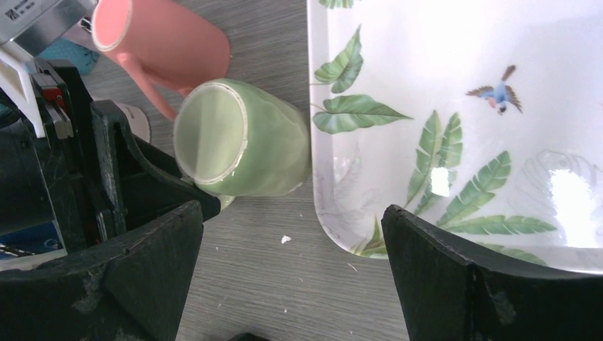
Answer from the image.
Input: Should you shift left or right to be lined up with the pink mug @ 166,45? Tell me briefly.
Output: The pink mug @ 166,45 is positioned to the gripper's left.
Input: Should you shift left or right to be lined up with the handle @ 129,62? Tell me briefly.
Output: The handle @ 129,62 is positioned to the gripper's left.
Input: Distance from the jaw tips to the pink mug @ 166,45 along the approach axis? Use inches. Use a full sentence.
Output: Depth-wise, along the approach, the pink mug @ 166,45 lies in front of the fingers by 6.9 inches.
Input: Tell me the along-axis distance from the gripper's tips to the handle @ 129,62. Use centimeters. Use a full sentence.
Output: The along-axis distance from the fingertips to the handle @ 129,62 works out to 15.6 centimeters.
